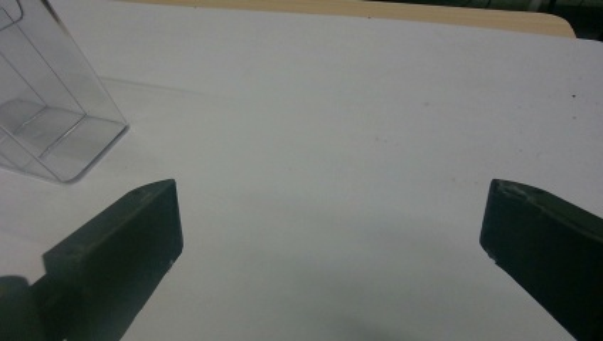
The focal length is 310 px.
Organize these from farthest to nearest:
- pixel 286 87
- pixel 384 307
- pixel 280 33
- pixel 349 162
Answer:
pixel 280 33 → pixel 286 87 → pixel 349 162 → pixel 384 307

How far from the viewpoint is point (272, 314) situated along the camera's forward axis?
0.452 feet

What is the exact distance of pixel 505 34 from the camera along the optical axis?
272 millimetres

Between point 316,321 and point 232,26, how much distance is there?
293 mm

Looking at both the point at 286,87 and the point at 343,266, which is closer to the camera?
the point at 343,266

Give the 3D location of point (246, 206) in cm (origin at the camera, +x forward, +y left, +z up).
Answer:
(17.5, 3.1, -2.1)

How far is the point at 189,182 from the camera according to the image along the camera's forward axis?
0.622 feet

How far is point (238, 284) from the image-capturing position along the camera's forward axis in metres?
0.147

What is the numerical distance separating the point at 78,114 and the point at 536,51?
1.177ft

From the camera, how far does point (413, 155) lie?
7.51 inches

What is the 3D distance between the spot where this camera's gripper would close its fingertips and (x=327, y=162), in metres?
0.080

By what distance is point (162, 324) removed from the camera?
138mm

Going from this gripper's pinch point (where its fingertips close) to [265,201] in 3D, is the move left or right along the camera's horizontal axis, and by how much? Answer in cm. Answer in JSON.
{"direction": "left", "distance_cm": 2.9}

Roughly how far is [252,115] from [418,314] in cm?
16.2

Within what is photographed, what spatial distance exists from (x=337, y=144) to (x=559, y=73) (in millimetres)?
184

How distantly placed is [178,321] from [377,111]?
17.4cm

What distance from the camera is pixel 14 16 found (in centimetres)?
16.4

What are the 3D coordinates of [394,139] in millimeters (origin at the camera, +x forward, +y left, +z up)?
(200, -61, 19)

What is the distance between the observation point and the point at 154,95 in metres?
0.249

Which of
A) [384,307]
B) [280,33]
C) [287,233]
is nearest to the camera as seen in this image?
[384,307]

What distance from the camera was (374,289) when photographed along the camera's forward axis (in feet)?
0.465

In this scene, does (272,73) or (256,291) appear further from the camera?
(272,73)

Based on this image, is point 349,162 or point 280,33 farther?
point 280,33

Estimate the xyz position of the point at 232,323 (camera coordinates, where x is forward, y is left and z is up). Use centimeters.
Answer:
(13.7, 3.0, -6.8)

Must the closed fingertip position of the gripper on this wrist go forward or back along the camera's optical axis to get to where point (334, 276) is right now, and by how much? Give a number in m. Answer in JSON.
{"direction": "forward", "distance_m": 0.035}

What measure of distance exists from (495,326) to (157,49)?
13.16 inches

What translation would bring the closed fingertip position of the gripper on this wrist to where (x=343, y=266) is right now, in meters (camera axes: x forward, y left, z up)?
(0.037, -0.012, -0.040)
